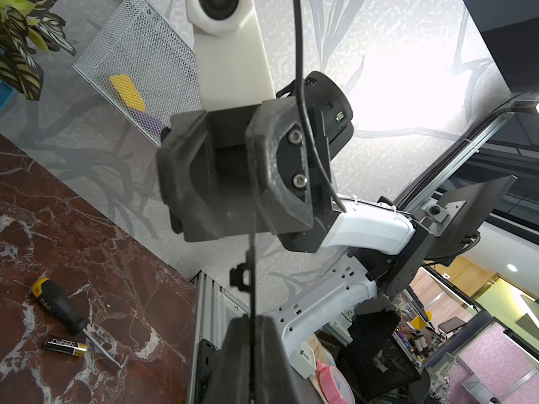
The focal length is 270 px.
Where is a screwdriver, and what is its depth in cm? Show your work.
Location: (49, 294)
Edge pixels: (35, 282), (121, 368)
Span in pixels = sqrt((121 - 35)^2 + (368 - 282)^2) = 122 px
Actual span: about 16.3 cm
Distance = focal length * actual span / span in pixels = 270 * 16.3 / 122 = 36.1 cm
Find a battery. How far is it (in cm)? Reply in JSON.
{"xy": [55, 343], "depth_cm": 33.0}
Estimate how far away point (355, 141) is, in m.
0.708
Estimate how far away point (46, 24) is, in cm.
31.9
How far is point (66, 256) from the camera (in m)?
0.447
